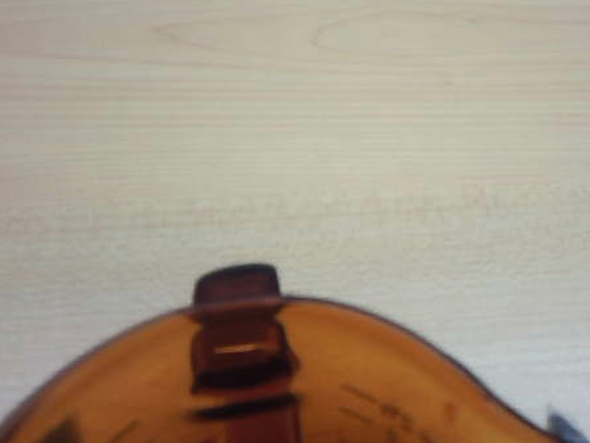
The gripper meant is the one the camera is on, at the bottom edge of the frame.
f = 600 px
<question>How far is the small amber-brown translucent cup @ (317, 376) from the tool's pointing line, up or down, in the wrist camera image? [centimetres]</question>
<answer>2.0 up</answer>
